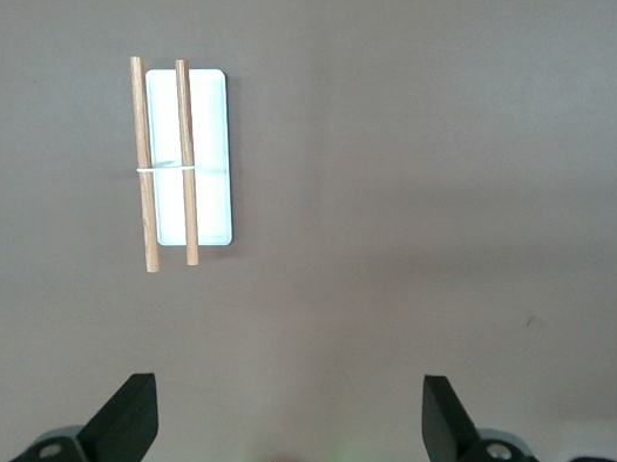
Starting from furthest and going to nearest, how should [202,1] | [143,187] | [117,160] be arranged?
[117,160]
[202,1]
[143,187]

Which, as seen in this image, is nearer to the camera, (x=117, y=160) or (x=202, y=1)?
(x=202, y=1)

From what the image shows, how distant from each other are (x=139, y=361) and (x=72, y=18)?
0.50m

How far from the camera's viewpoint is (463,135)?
627 millimetres

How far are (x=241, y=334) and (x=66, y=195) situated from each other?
32.2 cm

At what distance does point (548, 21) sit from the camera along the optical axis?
1.957 feet

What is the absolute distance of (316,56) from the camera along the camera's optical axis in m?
0.61

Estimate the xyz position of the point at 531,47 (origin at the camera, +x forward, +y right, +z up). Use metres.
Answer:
(0.603, 0.302, 0.248)

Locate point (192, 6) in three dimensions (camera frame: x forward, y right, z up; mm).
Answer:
(601, -153, 297)

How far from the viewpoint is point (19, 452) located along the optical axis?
731 mm

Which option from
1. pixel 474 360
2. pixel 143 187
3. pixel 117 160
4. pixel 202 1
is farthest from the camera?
pixel 474 360

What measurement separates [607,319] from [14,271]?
890mm

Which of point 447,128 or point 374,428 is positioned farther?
point 374,428

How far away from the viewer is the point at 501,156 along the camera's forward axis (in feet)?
2.07

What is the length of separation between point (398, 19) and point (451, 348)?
18.89 inches

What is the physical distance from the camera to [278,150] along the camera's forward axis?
2.082 feet

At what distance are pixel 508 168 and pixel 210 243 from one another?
0.44m

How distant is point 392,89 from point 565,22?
247 mm

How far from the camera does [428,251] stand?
0.66 m

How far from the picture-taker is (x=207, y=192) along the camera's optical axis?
639 mm

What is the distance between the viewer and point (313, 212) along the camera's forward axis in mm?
651

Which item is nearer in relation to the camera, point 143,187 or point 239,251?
point 143,187

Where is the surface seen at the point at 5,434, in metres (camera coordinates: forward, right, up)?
(0.725, -0.481, -0.323)
